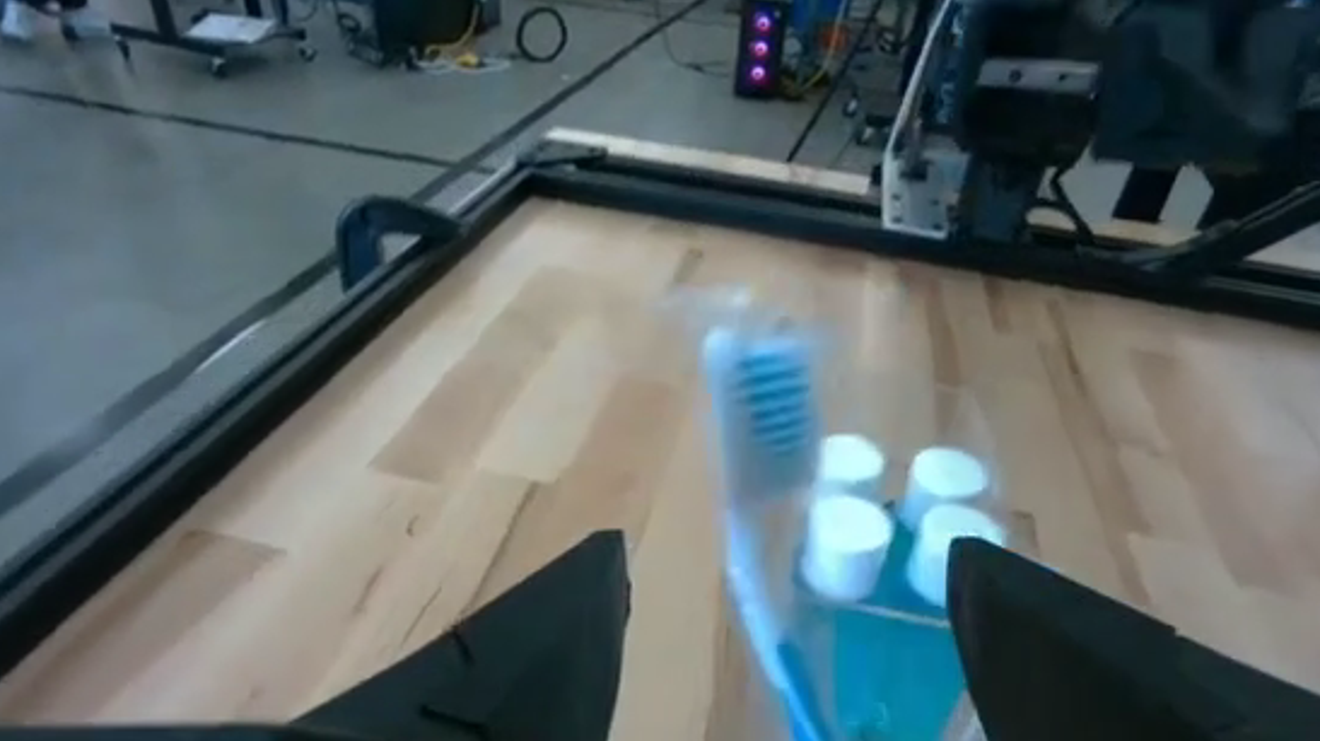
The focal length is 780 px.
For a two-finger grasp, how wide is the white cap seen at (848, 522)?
0.8 in

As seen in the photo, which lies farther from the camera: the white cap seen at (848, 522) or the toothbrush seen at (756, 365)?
the white cap

